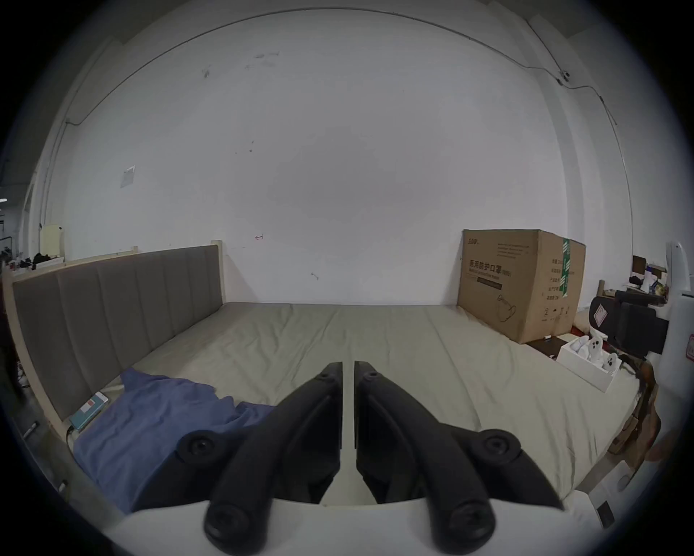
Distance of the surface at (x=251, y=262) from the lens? Roughly 113.7 centimetres.
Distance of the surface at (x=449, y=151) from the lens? Roughly 105.2 centimetres.
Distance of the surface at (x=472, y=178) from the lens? Roughly 108.9 centimetres.
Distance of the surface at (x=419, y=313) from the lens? Roughly 107.1 centimetres.
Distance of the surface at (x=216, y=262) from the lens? Roughly 103.2 centimetres.
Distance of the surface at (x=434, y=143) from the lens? Roughly 104.1 centimetres.
